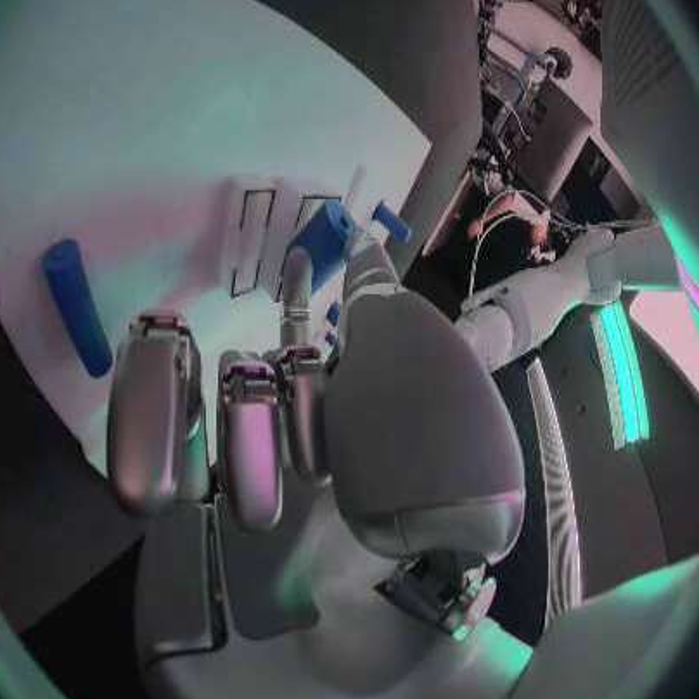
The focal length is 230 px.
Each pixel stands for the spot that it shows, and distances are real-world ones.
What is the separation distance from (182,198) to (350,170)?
12.7 centimetres

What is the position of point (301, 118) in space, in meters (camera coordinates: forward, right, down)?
(0.098, -0.024, -0.098)

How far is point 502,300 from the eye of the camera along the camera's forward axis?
34.5 cm

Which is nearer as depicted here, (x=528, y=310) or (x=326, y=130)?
(x=326, y=130)

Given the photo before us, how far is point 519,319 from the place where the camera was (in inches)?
13.02

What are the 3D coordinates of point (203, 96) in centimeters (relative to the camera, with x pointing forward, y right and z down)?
(5.5, -5.4, -7.6)

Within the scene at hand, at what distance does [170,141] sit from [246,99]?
1.40 inches

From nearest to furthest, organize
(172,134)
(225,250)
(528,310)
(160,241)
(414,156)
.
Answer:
1. (172,134)
2. (160,241)
3. (225,250)
4. (414,156)
5. (528,310)

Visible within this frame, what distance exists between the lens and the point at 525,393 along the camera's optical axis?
258.8cm

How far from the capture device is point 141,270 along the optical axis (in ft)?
0.245

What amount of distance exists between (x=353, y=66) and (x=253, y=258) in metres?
0.112

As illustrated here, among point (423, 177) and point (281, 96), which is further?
point (423, 177)

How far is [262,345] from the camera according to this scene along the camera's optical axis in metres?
0.213

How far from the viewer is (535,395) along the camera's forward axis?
2576 mm

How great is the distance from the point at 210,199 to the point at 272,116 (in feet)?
0.145

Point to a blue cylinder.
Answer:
(76, 308)

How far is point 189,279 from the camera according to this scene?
4.04 inches

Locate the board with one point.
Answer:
(132, 137)

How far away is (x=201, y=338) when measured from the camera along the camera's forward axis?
0.446ft
